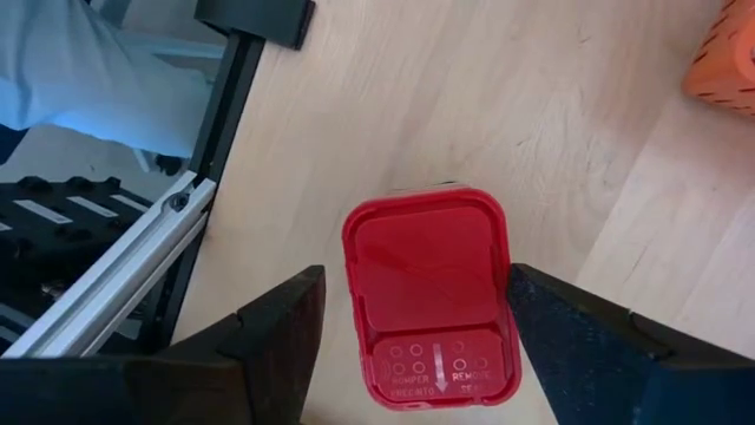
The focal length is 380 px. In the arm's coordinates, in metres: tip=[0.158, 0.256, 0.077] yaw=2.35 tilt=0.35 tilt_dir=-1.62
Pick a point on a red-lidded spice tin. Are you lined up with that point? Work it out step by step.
Red-lidded spice tin: at (431, 294)
Spot straight below the gripper: (415, 278)
Offset right in the image ≈ 0.005 m
Offset up in the image ≈ -0.004 m
Image right, in the arm's axes = (cos(yaw), sin(yaw)) = (cos(2.35), sin(2.35)) = (-0.703, 0.711)
Image up, in the arm's axes = (-sin(yaw), cos(yaw)) = (-0.711, -0.703)
Move = offset right · image right + offset up · image up = 0.005 · (-0.703, 0.711) + (-0.004) · (-0.711, -0.703) = (-0.001, 0.006) m
Goal = tip + move = (0.158, 0.256) + (-0.001, 0.006) = (0.157, 0.262) m
Length of the move = √((-0.001)² + 0.006²) = 0.006 m
Lined up (within 0.02 m)? 0.006 < 0.02, so yes
